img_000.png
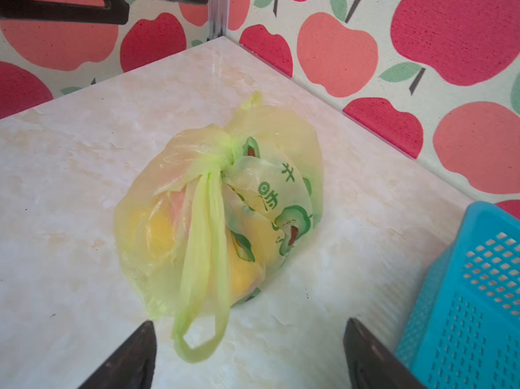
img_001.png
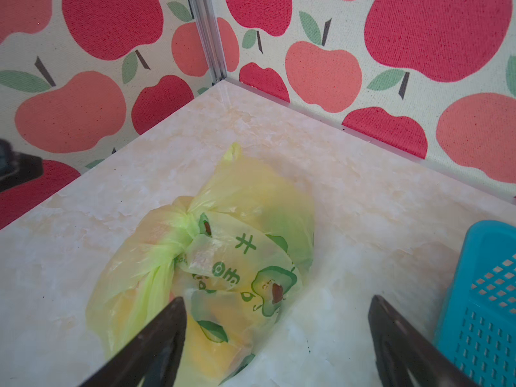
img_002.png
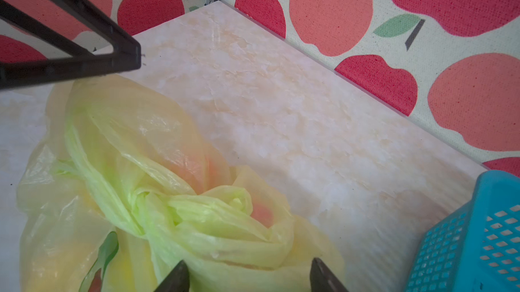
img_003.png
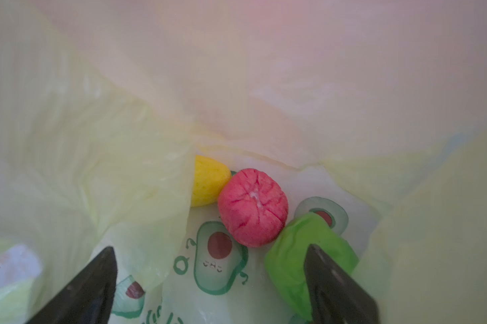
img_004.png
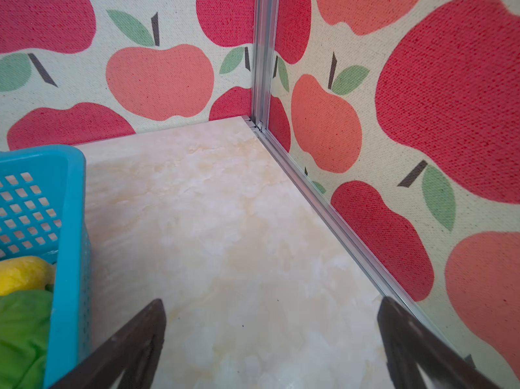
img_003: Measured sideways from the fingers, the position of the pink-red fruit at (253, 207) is 4.3 cm to the right.
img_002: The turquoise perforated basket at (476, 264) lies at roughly 15.7 cm from the camera.
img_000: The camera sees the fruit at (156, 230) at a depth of 20.7 cm.
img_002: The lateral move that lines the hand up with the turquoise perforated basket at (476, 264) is 18.7 cm to the right.
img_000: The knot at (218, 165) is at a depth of 22.0 cm.
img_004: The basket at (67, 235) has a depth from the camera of 15.3 cm.
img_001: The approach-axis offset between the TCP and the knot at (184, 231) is 10.8 cm.
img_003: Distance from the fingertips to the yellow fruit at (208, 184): 15.7 cm.
